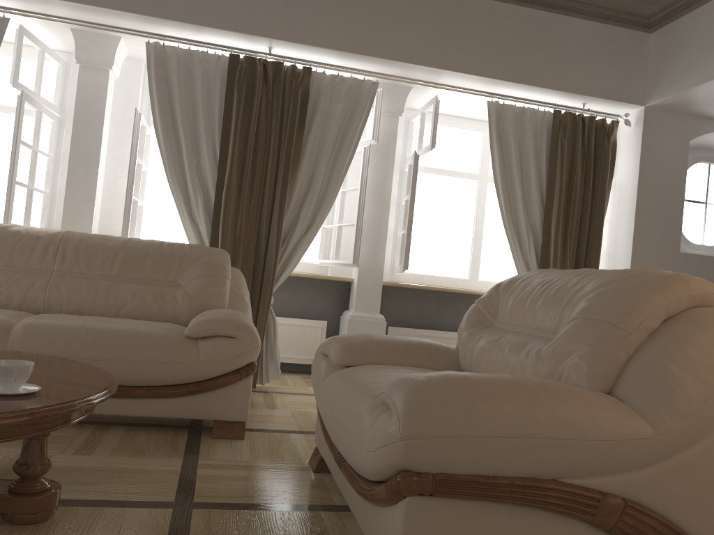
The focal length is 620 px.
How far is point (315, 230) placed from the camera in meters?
4.28

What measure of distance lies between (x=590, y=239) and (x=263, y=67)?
106 inches

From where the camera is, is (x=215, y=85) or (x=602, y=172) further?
(x=602, y=172)

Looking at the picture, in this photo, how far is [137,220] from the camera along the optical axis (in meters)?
4.77

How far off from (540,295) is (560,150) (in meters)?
2.78

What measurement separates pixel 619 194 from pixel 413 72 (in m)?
1.89

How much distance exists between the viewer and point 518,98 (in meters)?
4.53

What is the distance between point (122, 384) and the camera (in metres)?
2.71

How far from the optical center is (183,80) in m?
4.08

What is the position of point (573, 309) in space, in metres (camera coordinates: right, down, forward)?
(0.66, 0.13, 1.89)

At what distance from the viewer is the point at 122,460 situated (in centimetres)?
236

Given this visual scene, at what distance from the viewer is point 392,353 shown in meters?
2.37

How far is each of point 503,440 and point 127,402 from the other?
1895 mm

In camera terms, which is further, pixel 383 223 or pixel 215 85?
pixel 383 223

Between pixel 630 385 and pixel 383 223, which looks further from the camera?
pixel 383 223

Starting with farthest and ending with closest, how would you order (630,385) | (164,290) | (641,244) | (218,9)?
(641,244), (218,9), (164,290), (630,385)

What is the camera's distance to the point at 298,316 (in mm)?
4974

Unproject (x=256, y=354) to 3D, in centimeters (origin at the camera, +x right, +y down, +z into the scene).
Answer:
(-46, 40, 283)

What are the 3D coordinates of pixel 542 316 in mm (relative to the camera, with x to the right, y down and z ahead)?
(610, 161, 2029)

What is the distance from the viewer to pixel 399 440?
1.37 m

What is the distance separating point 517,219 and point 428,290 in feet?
3.27

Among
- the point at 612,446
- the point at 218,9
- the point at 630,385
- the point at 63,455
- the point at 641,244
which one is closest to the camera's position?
the point at 612,446

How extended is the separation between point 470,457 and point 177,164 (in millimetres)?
3277
